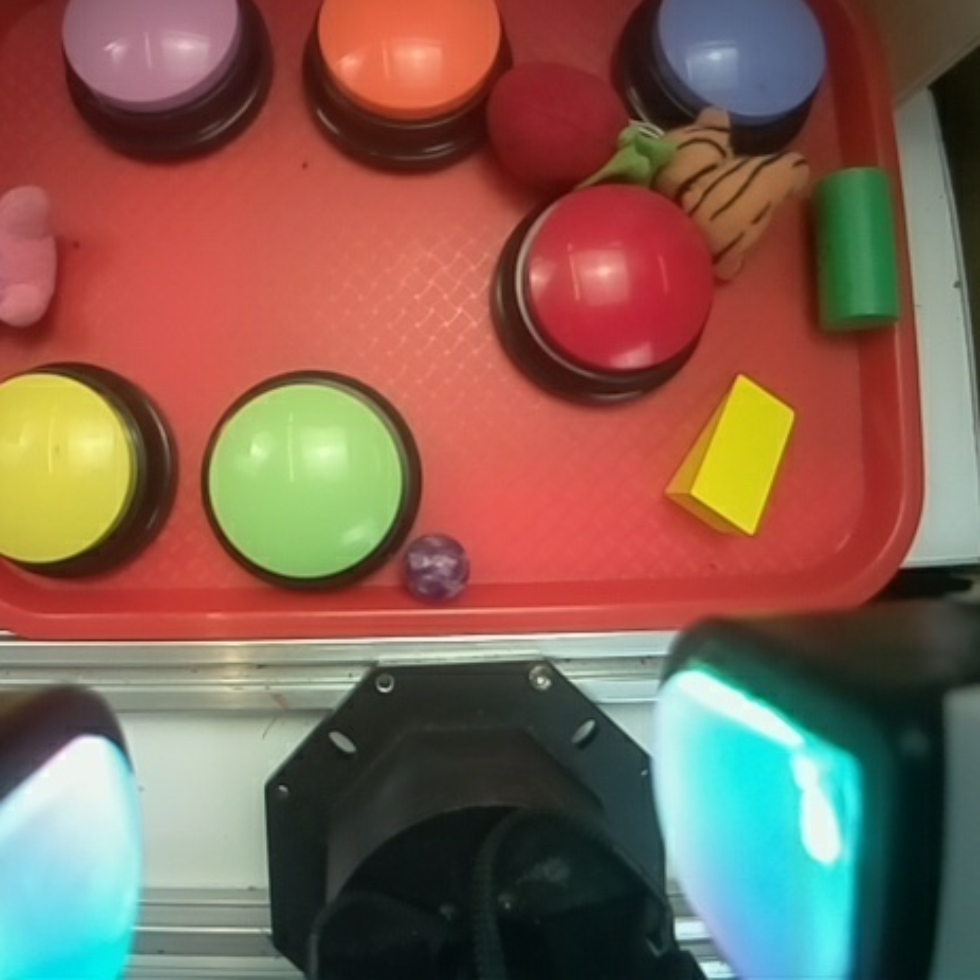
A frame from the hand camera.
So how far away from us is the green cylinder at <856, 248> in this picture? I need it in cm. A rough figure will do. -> ~27 cm
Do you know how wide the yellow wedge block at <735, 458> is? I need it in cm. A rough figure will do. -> ~3 cm
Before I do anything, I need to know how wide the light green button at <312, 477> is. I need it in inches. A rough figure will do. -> ~3 in
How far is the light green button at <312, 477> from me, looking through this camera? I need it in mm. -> ~257 mm
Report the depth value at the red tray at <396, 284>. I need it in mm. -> ~291 mm
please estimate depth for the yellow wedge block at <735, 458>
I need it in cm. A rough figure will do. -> ~27 cm
